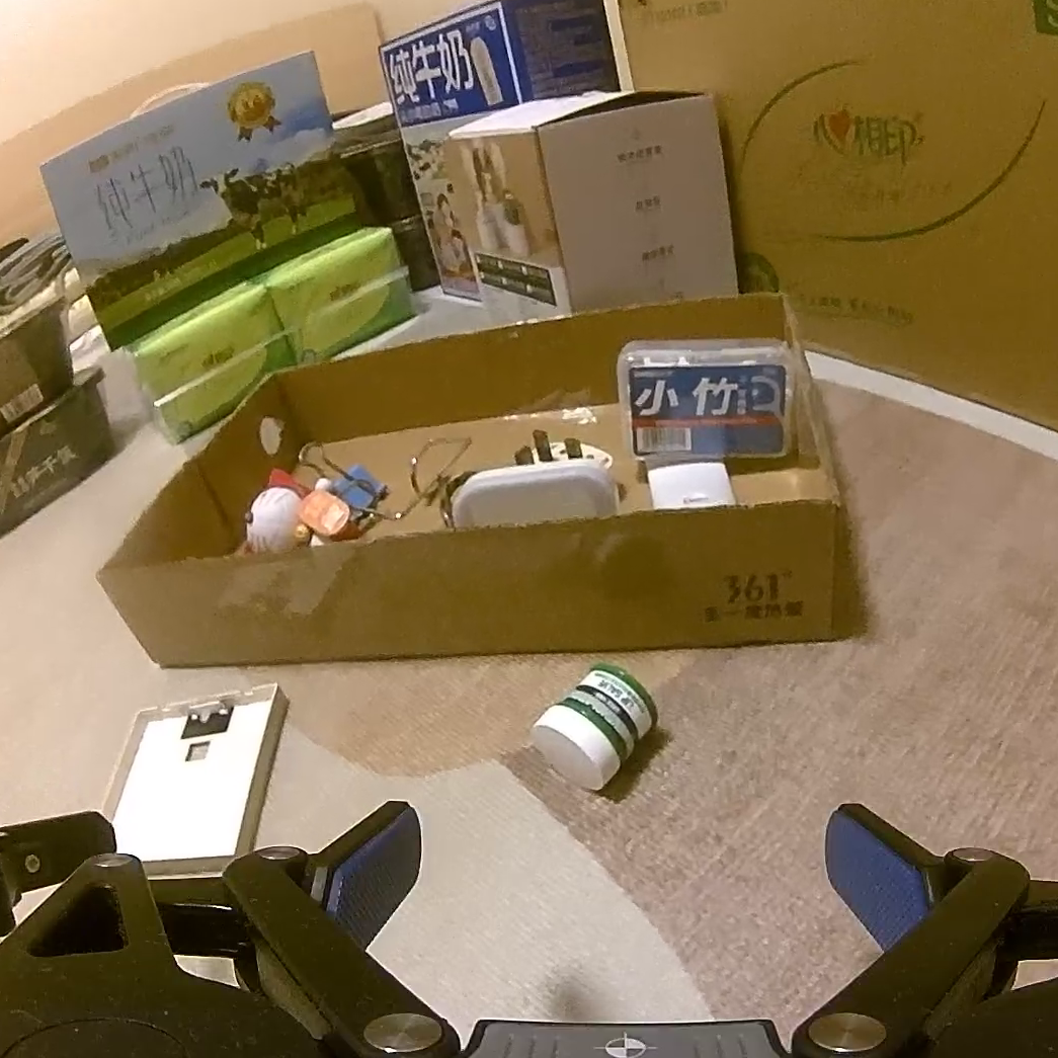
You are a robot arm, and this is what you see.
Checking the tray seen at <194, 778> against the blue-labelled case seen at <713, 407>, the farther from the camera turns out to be the blue-labelled case.
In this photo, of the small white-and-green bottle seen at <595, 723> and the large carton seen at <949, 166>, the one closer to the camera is the small white-and-green bottle.
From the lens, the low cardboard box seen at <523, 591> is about 11in away.
